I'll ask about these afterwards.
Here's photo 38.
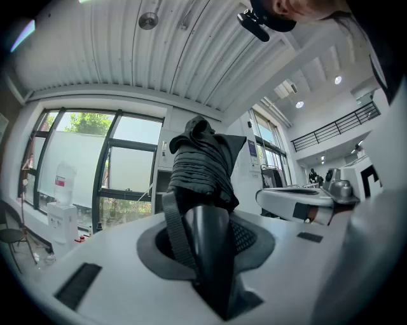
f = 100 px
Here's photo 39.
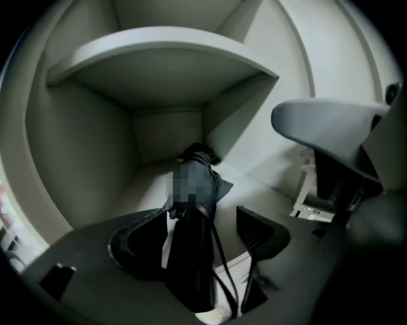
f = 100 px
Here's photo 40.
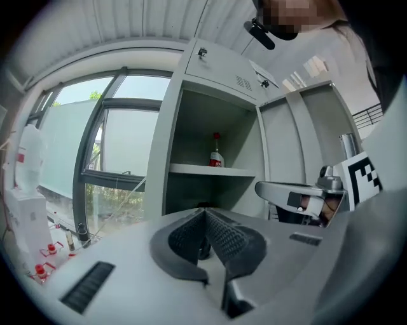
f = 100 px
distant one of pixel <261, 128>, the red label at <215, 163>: red label at <215, 163>
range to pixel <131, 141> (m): 0.85
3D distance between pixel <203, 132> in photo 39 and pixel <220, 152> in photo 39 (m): 0.15
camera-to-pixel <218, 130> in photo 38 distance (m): 2.01
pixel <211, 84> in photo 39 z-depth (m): 0.17
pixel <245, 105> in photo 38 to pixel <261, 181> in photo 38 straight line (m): 1.82
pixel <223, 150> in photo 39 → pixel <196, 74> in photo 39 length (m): 0.23
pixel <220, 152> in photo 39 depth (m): 0.33
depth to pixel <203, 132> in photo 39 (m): 0.42
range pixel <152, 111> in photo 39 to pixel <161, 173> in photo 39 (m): 0.25
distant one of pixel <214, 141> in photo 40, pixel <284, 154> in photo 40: pixel <214, 141> in photo 40
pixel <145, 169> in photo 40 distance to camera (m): 0.85
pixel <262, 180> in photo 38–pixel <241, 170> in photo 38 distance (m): 0.81
